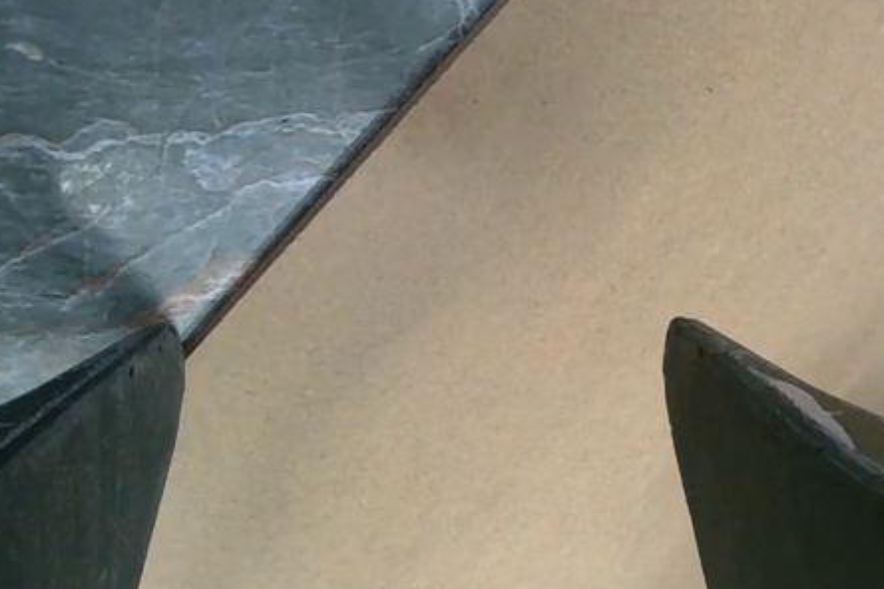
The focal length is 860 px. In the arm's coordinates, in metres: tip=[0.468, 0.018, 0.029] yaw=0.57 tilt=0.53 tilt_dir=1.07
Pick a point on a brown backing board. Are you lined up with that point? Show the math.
Brown backing board: pixel (817, 108)
Spot straight below the gripper: (371, 275)
Error right in the picture ≈ 0.113 m
Error up in the picture ≈ 0.008 m
Picture right, in the arm's axes = (cos(yaw), sin(yaw)) = (cos(0.57), sin(0.57)) = (0.842, 0.540)
Picture up, in the arm's axes = (-sin(yaw), cos(yaw)) = (-0.540, 0.842)
Move = error right × picture right + error up × picture up = 0.113 × (0.842, 0.540) + 0.008 × (-0.540, 0.842) = (0.091, 0.068) m
Goal = tip + move = (0.468, 0.018) + (0.091, 0.068) = (0.559, 0.086) m
Distance to move = √(0.091² + 0.068²) = 0.114 m
Lined up (within 0.02 m)? 0.114 ≥ 0.02, so no
